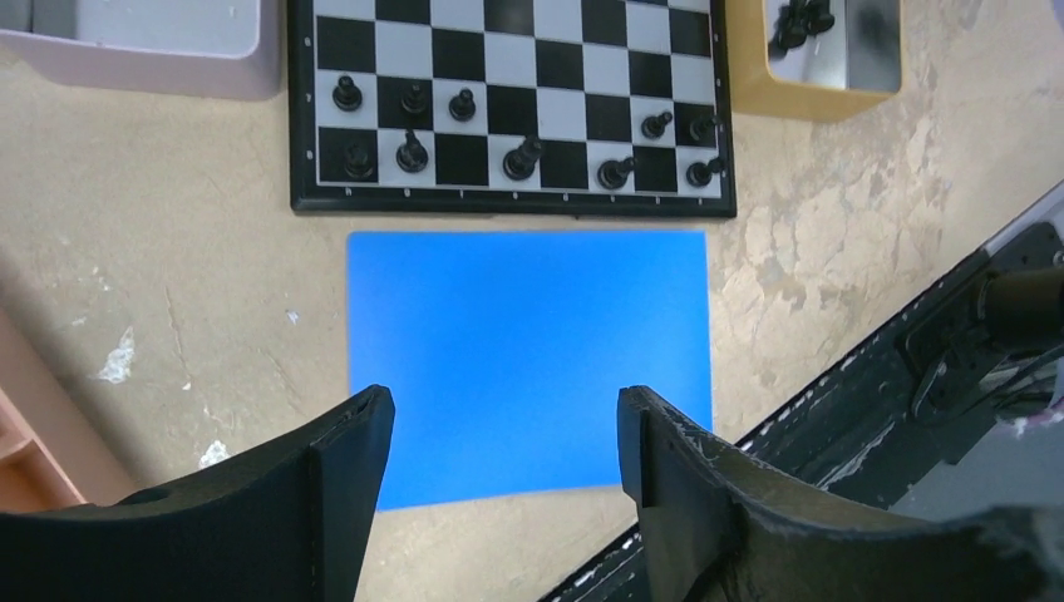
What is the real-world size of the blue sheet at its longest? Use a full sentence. In real life, the blue sheet is about 22.4 centimeters long.
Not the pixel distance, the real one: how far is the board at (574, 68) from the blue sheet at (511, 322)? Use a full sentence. The real-world distance between the board at (574, 68) and the blue sheet at (511, 322) is approximately 16.4 centimeters.
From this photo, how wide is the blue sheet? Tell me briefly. Measured across, the blue sheet comes to 15.7 centimeters.
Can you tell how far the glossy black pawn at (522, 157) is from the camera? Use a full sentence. Looking through the camera, the glossy black pawn at (522, 157) is about 31.1 centimeters away.
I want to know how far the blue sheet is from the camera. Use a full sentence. The image puts the blue sheet at a depth of 32.9 centimeters.
